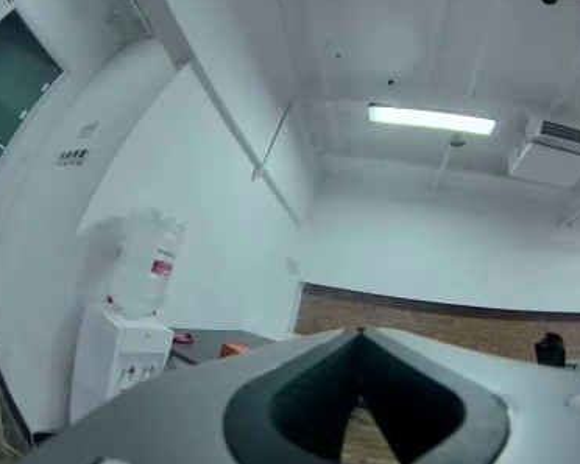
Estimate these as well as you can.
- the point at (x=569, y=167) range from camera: 1.15 metres.
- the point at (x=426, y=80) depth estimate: 1.73 metres.
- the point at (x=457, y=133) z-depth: 1.69 metres.
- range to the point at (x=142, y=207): 0.96 metres.
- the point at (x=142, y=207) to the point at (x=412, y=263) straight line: 2.57 metres.
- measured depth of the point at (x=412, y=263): 2.47 metres.
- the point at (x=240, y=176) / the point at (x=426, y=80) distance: 1.94 metres.
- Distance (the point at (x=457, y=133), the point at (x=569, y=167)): 1.22 metres.
